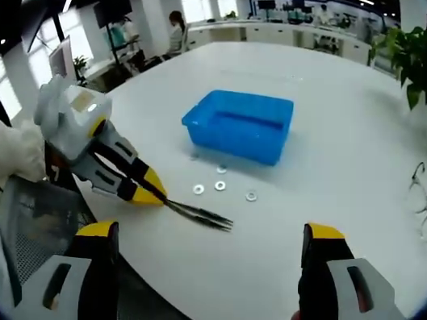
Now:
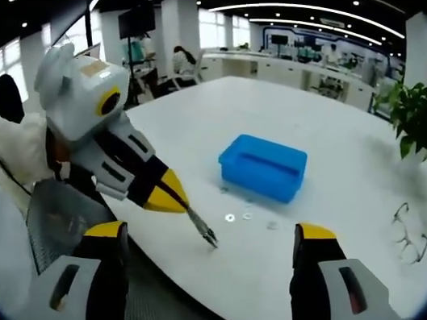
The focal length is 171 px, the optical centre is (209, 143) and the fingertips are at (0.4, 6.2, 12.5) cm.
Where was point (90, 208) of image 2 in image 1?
[62, 197]
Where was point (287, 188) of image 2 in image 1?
[271, 146]
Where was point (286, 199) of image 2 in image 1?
[271, 161]
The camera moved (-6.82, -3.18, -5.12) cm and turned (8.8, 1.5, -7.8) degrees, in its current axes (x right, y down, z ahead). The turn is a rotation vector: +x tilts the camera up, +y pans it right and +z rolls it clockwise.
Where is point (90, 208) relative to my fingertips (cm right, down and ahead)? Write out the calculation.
Match in image 1: (62, 197)
Lens distortion: too large to triangulate
Depth ≈ 24.8 cm
Right of the camera ≈ -22.4 cm
Down from the camera ≈ 12.1 cm
Offset = (right, down, depth) - fingertips = (-22.4, 12.1, 24.8) - (0.4, 6.2, 12.5) = (-22.8, 5.9, 12.3) cm
Between the fingers? no
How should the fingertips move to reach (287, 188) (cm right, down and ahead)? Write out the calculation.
Match in image 1: (271, 146)
Lens distortion: too large to triangulate
Depth ≈ 27.2 cm
Right of the camera ≈ 13.9 cm
Down from the camera ≈ 7.8 cm
Offset = (right, down, depth) - fingertips = (13.9, 7.8, 27.2) - (0.4, 6.2, 12.5) = (13.5, 1.6, 14.7) cm
Between the fingers? no
